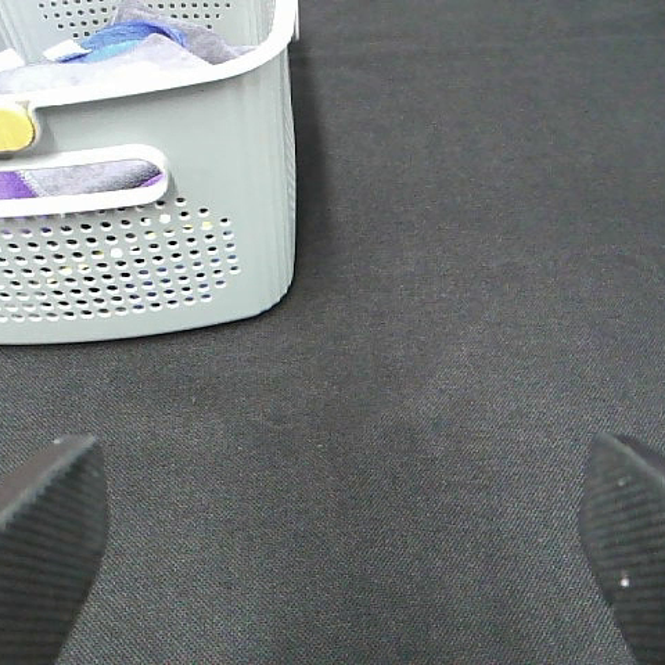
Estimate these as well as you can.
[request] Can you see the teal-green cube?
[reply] Nope
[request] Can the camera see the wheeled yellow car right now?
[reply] Nope
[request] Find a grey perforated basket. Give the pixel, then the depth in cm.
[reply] 114,263, 36.8 cm
